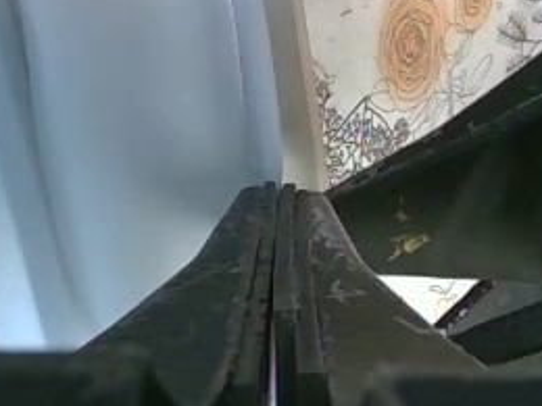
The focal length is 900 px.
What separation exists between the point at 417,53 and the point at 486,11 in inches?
1.89

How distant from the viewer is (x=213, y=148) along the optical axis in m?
0.147

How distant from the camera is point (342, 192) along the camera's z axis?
0.597 feet

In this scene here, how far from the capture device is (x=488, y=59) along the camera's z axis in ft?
1.072

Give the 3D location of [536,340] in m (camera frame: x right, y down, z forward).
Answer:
(0.043, 0.022, 0.148)

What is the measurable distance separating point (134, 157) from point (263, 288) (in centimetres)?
6.0

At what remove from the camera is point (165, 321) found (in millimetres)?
90

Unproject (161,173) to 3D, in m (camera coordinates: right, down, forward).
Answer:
(-0.018, -0.005, 0.152)

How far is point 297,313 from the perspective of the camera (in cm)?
9.2

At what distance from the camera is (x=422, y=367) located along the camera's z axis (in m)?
0.079

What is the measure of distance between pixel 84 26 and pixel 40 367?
0.393 ft

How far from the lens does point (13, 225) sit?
168 millimetres

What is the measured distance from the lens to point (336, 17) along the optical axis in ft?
0.831

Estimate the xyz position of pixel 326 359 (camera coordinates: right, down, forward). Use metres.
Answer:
(0.005, 0.013, 0.079)

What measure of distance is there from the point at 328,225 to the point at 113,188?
4.9 cm

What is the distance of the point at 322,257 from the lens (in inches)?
4.28
